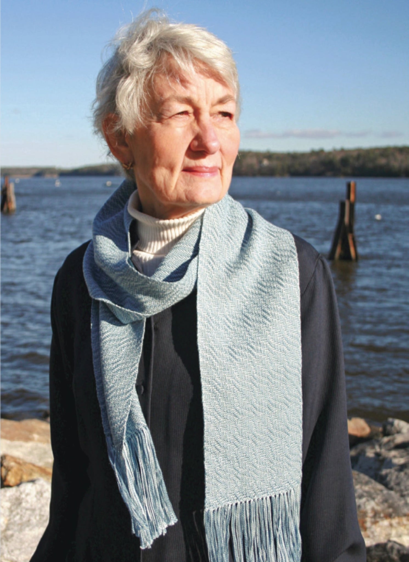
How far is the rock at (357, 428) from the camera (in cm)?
621.1
